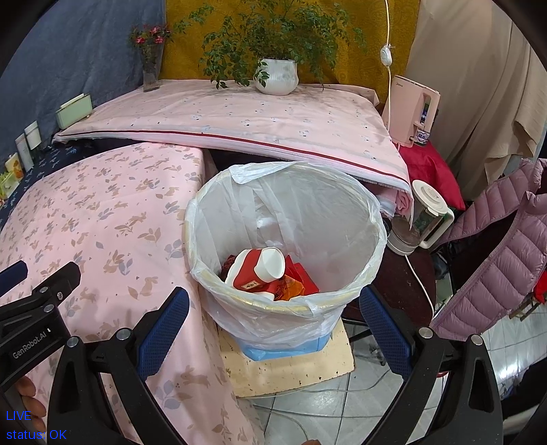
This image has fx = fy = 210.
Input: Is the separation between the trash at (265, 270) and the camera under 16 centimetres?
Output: No.
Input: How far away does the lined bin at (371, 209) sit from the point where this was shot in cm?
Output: About 27.0 centimetres.
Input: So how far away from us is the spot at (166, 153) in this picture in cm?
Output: About 37.9 centimetres.
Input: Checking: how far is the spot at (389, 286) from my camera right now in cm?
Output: About 52.0 centimetres.
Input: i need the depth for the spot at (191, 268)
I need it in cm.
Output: About 19.3 centimetres.
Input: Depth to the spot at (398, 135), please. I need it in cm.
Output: About 58.3 centimetres.
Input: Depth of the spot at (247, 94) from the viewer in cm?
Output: About 62.6 centimetres.
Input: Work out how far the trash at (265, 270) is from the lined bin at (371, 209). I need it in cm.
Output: About 17.4 centimetres.
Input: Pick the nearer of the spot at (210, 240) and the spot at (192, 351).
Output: The spot at (192, 351).
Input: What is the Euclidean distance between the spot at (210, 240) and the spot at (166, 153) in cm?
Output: About 23.6 centimetres.
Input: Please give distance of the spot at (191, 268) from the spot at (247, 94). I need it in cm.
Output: About 66.9 centimetres.
